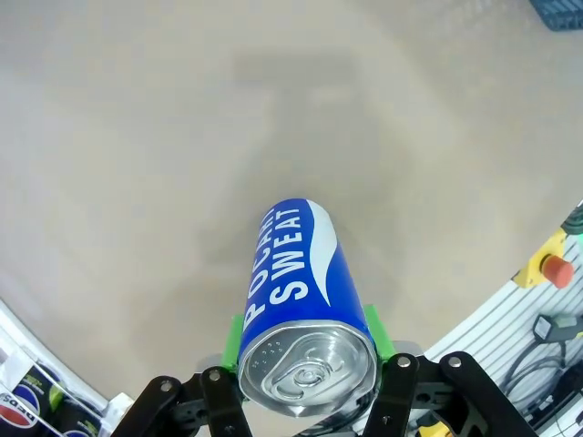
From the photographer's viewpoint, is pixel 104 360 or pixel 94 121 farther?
pixel 104 360

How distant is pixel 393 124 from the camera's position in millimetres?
218

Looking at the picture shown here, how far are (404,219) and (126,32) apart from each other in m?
0.248

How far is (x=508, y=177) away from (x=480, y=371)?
20.8 cm

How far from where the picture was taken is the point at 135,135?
8.27 inches

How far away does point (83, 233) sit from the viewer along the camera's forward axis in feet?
0.756

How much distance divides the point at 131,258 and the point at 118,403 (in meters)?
0.187

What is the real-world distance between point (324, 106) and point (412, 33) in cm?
8.6

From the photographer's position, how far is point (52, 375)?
26.4 centimetres

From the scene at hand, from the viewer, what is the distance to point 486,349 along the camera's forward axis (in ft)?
1.529

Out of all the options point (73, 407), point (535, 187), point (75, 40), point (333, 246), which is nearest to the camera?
point (333, 246)

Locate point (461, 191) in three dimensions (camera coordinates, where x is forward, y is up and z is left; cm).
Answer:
(23.6, 2.5, -13.3)

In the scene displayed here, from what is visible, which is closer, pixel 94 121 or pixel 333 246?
pixel 333 246

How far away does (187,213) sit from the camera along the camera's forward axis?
0.230m

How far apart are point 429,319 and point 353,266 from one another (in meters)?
0.095

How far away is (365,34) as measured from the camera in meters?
0.197

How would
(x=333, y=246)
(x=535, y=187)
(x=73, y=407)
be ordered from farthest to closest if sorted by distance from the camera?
(x=73, y=407) > (x=535, y=187) > (x=333, y=246)

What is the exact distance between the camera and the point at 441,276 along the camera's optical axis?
0.259 meters

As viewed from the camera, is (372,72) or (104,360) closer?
(372,72)

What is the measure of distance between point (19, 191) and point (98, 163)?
9.3 cm

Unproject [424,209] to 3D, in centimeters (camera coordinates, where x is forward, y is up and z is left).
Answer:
(23.9, 1.1, -10.2)

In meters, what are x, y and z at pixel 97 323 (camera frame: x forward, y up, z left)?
(0.259, -0.092, 0.178)

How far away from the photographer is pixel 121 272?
0.798 ft
